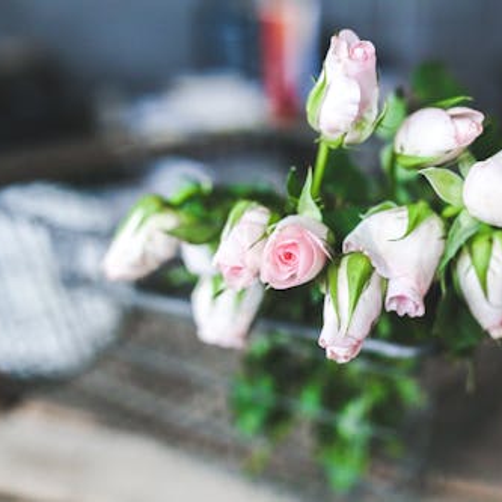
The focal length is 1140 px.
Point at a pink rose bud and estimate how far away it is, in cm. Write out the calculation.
Position in the image: (345, 91)
Endpoints: (339, 140), (353, 32)
Apparent size = √((353 − 339)² + (140 − 32)²) = 109 px
Real size ≈ 4.5 cm
Distance = focal length × real size ÷ apparent size = 1140 × 4.5 ÷ 109 = 47.1 cm
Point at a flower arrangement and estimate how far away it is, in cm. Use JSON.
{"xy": [394, 225], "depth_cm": 47.5}
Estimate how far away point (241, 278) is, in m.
0.47
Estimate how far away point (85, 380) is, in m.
0.71
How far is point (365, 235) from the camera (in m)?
0.47
